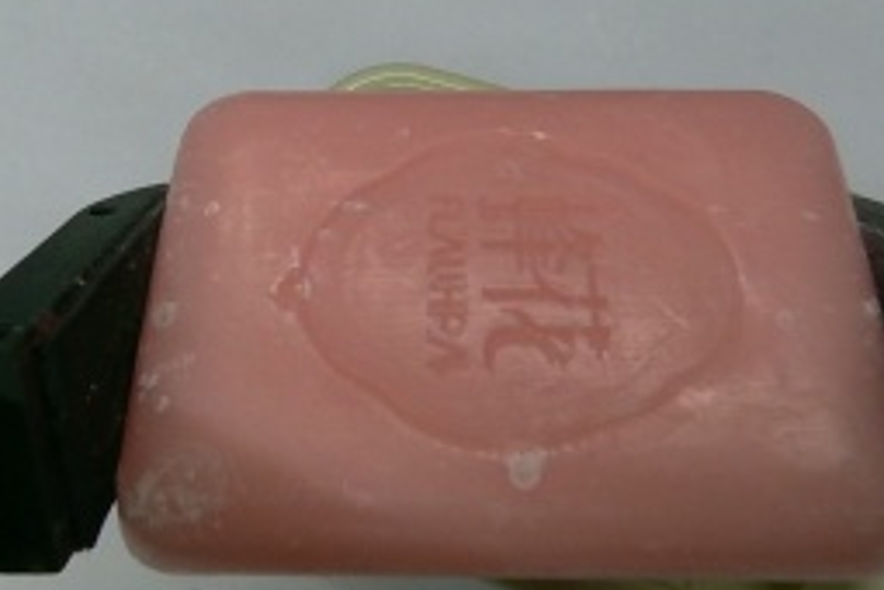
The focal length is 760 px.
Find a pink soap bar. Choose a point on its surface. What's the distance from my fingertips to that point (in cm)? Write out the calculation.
Where the fingertips would meet: at (484, 244), depth ≈ 11.2 cm
Pink soap bar: at (514, 362), depth ≈ 7.1 cm
Forward = object depth - fingertip depth = 7.1 - 11.2 = -4.1 cm
Right of the fingertips ≈ 0.0 cm
Down from the fingertips ≈ 0.9 cm
Total distance = sqrt(forward^2 + right^2 + down^2) = sqrt((-4.1)^2 + 0.0^2 + 0.9^2) = 4.2 cm
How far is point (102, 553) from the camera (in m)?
0.150
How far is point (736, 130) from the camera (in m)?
0.084
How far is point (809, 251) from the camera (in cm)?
7.7
